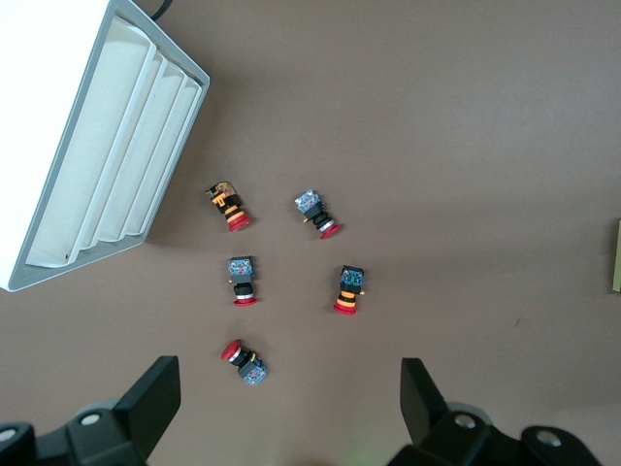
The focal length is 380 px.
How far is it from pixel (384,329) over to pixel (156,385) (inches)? ~21.9 inches.
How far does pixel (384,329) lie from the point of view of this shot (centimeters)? ~64.5 centimeters.
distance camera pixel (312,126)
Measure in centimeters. ~59.5 centimeters.
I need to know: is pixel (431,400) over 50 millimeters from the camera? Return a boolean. True
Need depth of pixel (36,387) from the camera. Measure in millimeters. ~660 millimeters.
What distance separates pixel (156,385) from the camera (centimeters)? ~13.0 centimeters.
